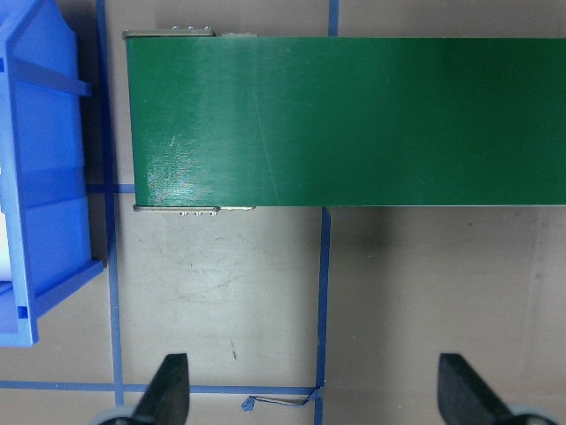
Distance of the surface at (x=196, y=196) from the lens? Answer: It's about 38.1 cm away.
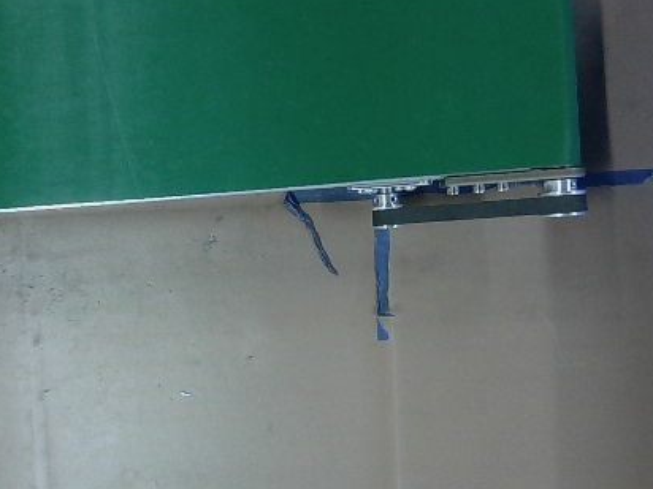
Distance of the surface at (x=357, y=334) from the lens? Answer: It's about 50.6 cm away.
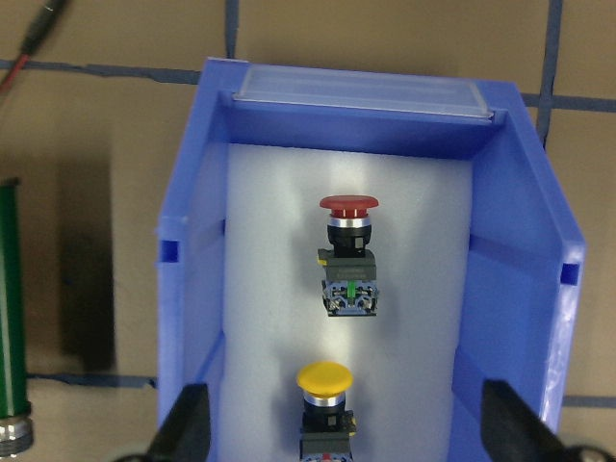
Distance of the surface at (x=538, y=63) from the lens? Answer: It's about 33.4 cm away.
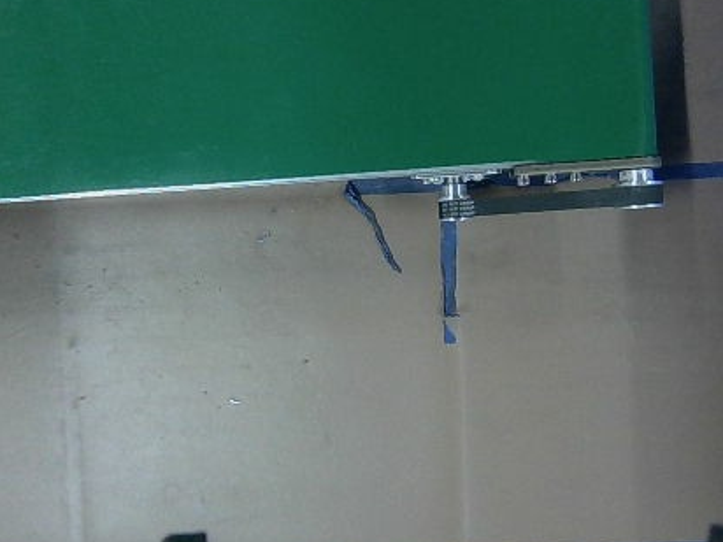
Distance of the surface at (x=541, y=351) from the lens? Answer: It's about 51.5 cm away.
